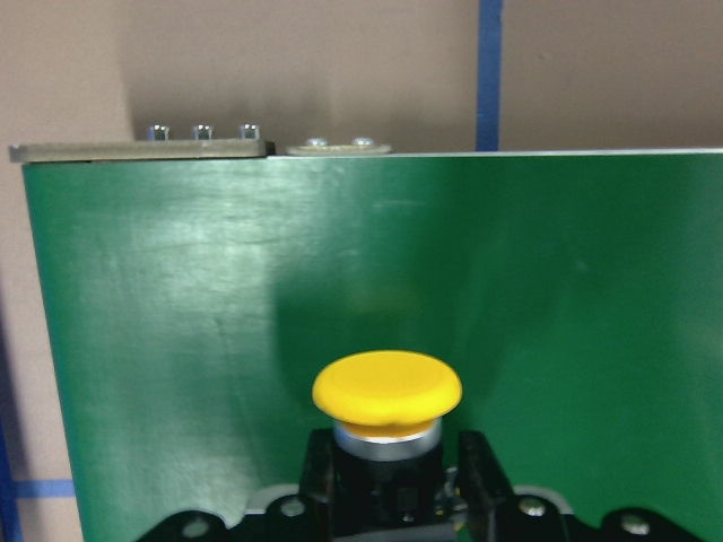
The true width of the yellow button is 4.1 cm.
